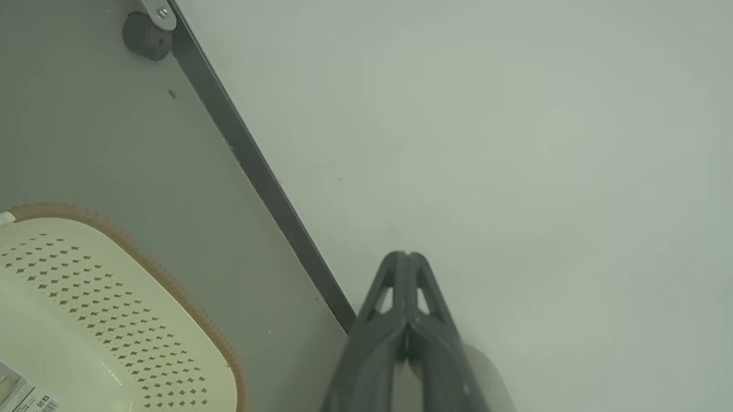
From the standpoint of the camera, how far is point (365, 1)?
55.5 centimetres

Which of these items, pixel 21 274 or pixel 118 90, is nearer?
pixel 21 274

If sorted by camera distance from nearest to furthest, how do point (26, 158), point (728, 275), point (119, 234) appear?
point (119, 234), point (26, 158), point (728, 275)

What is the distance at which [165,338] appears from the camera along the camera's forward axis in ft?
1.407

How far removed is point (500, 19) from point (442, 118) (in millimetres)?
148

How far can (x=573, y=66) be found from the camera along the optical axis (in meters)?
0.514

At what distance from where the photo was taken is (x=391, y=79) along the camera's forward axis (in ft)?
1.949

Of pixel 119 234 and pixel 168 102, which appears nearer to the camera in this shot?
pixel 119 234

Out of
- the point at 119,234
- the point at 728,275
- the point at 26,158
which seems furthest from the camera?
the point at 728,275

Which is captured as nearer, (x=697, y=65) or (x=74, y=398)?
(x=74, y=398)

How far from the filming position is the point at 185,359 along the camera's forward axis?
436mm

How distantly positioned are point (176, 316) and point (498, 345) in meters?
0.623

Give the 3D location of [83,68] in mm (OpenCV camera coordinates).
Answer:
(-358, -173, 531)

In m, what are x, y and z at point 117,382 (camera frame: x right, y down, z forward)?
(-0.283, 0.200, 0.434)

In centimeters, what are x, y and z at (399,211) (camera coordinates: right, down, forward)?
(5.9, 1.2, 69.5)

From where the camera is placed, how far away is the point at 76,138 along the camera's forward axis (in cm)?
49.9

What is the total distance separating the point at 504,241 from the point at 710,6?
16.11 inches

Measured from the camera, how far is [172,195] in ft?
1.967

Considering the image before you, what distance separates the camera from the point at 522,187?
607mm

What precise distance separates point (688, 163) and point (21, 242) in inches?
30.82

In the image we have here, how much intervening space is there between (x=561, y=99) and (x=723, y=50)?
0.635ft

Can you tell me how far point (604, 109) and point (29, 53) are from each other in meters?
0.716

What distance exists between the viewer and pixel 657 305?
24.42 inches
